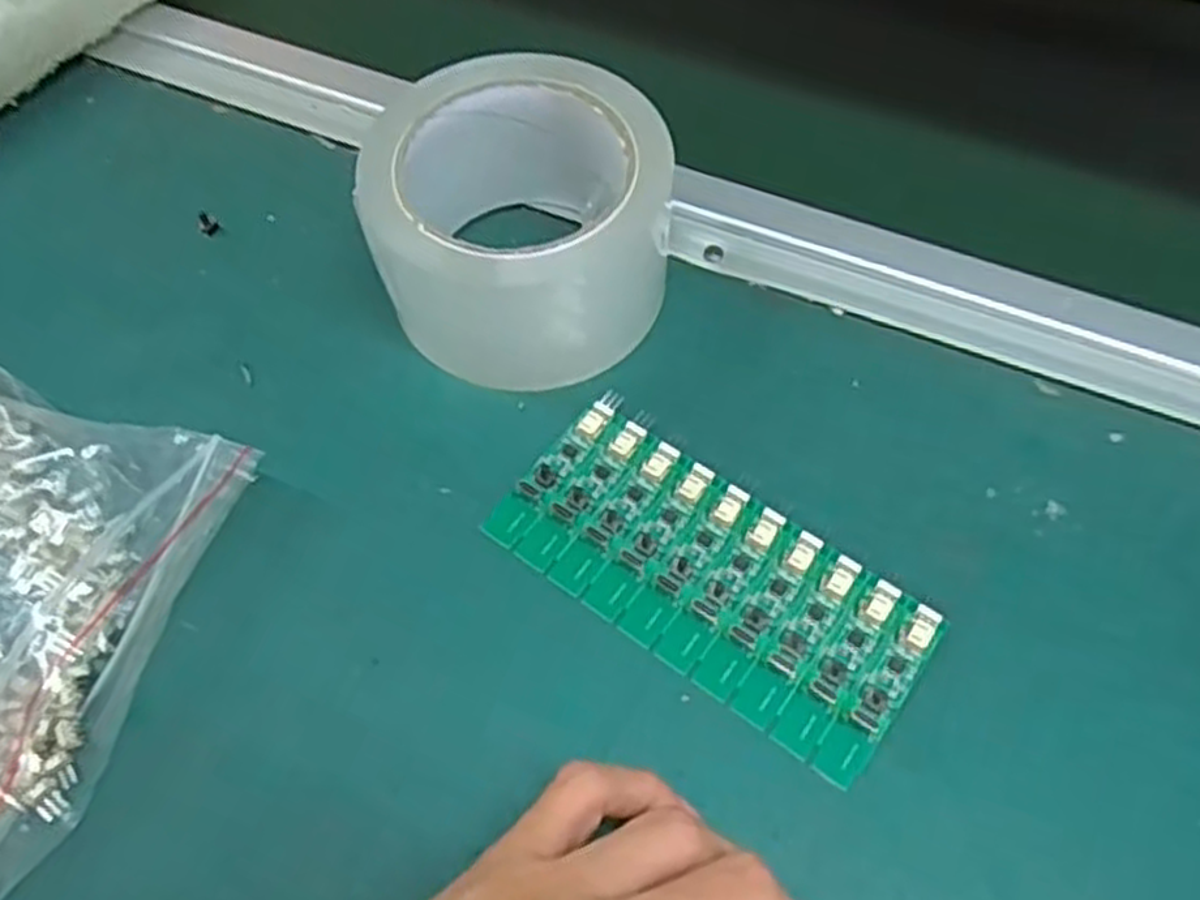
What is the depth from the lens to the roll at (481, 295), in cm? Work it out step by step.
Opposite edges: (512, 54), (512, 392)
True span across the view ≈ 12.0 cm
Span in the image = 392 − 54 = 338 px
Focal length ≈ 950 px
Depth = focal length × true span / span in the image = 950 × 12.0 / 338 = 33.7 cm
